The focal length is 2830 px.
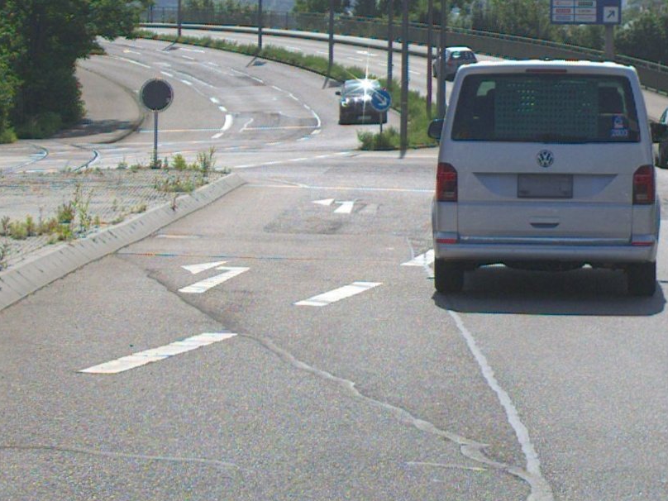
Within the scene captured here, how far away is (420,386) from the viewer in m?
15.5

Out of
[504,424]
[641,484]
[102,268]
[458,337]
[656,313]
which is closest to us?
[641,484]

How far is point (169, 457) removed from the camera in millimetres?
12318

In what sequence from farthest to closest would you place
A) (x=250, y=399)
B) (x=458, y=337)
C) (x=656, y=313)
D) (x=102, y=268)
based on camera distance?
(x=102, y=268)
(x=656, y=313)
(x=458, y=337)
(x=250, y=399)

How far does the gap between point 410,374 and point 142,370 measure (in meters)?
1.54

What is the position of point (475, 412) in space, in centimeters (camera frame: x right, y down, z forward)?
(71, 81, 1430)

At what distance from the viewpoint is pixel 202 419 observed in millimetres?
13784

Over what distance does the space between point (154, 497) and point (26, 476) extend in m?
0.80

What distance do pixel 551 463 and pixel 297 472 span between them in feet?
3.94

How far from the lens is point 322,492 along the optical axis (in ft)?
36.5

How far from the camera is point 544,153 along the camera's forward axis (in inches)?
874

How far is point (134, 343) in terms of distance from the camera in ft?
58.9

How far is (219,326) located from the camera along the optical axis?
19521mm

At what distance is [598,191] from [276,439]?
9.54 metres

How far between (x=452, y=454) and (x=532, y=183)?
986 centimetres

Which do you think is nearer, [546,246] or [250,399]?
[250,399]

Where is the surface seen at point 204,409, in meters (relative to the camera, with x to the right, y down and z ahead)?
(-0.65, 0.79, 14.22)

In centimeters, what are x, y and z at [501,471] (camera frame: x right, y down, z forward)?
(70, 92, 1187)

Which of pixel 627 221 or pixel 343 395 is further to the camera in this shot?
pixel 627 221

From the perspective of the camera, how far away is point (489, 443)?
42.5 feet

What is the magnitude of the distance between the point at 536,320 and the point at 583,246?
1.93 m

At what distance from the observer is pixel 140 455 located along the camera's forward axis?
40.2 feet

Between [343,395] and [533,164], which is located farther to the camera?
[533,164]
